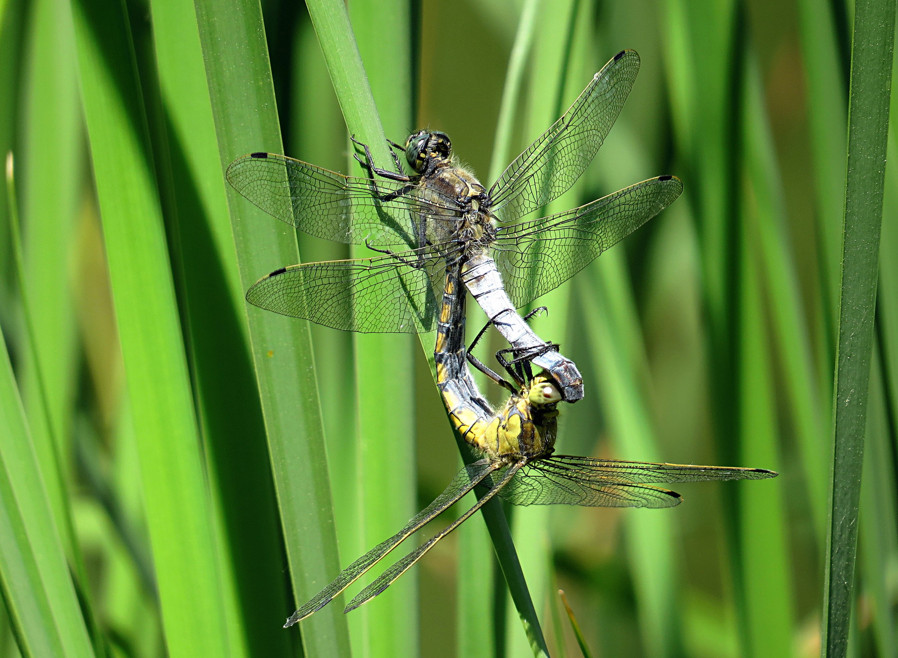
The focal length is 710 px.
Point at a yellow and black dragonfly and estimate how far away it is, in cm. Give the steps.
Pixel: (514, 458)
Edge pixels: (288, 619), (773, 472)
Size in the image = sqrt((773 - 288)^2 + (619 - 472)^2) = 507 px
Real size: about 8.2 cm
Distance from the camera = focal length * real size / size in the image = 710 * 8.2 / 507 = 11.5 cm
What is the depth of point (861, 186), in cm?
7.9
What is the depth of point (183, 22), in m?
0.090
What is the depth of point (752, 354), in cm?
12.7
